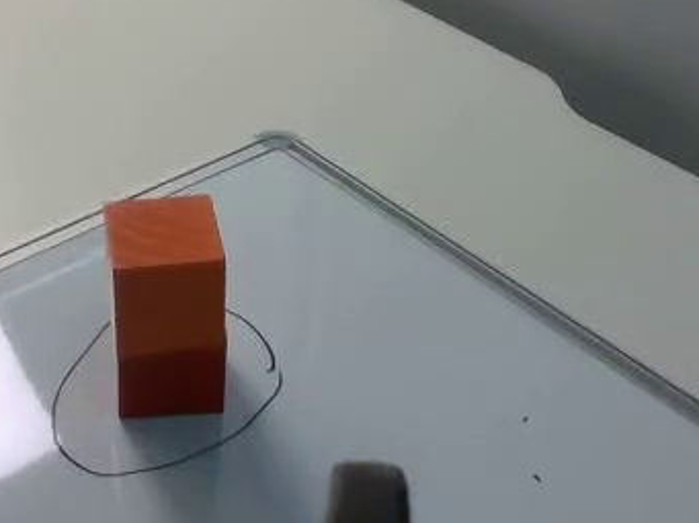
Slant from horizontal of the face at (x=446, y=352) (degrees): 0
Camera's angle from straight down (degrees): 53
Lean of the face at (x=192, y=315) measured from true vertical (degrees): 5
